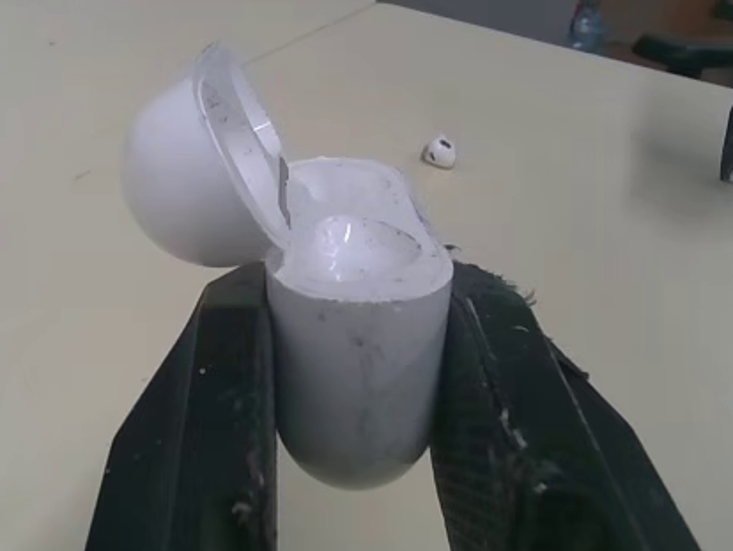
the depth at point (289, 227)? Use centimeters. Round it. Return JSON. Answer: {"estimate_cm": 8}
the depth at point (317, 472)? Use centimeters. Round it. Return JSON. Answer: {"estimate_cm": 8}
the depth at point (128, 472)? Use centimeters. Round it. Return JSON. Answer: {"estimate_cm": 6}
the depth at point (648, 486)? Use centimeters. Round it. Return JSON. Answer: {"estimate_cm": 7}
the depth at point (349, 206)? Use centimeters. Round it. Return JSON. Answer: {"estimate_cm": 8}
